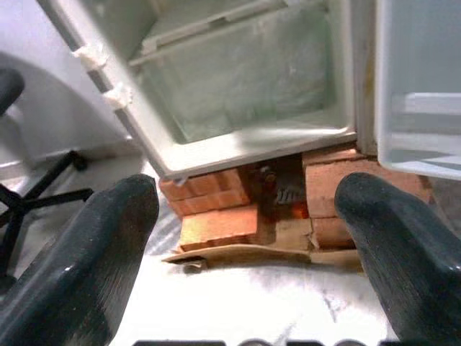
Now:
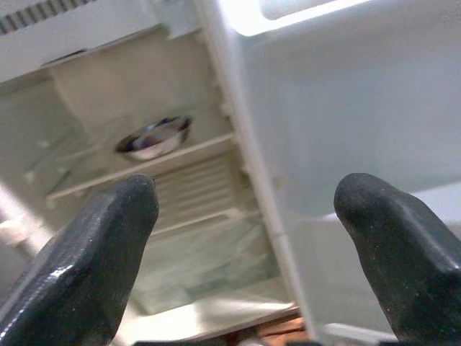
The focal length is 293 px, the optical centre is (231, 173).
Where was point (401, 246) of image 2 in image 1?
on the gripper
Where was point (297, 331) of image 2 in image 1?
[349, 160]
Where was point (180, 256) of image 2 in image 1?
[222, 64]
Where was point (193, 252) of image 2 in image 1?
[237, 59]
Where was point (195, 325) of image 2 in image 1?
[235, 149]
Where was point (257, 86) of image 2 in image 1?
out of view
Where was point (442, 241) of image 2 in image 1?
on the gripper
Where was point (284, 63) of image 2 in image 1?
out of view
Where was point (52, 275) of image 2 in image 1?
on the gripper
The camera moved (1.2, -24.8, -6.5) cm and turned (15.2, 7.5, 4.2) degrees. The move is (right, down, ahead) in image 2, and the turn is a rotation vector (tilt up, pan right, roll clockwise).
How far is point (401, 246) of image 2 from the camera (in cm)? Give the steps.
In image 1: it moves with the camera, so can't triangulate
Estimated depth: about 7.0 cm
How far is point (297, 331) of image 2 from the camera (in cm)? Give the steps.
In image 1: (349, 160)
Lens distortion: small
Corrected for the turn = (349, 160) rotated by (-15.2, -7.5, -4.2) degrees = (310, 231)
Shift in y = 231 - 331 = -100 px
Pixels from centre = 231 - 173 = 58 px
Depth = (focal length * move down - pixels from centre * move ahead) / shift = (293 * (-24.8) - 58 * (-6.5)) / (-100) = (-7266.4 - (-377)) / (-100) = -6889.4 / (-100) = 68.9 cm
